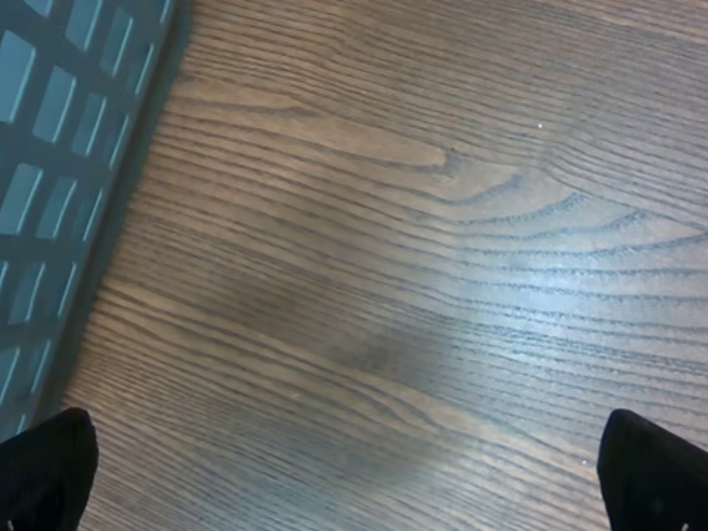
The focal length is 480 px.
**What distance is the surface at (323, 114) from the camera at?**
25.9 centimeters.

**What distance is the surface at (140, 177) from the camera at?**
26.6 centimeters.

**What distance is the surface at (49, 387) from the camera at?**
23.6 centimeters.

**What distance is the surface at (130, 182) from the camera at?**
25.9 centimeters.

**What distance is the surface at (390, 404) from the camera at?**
24.7 centimeters.

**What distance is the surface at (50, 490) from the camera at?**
7.9 centimeters.

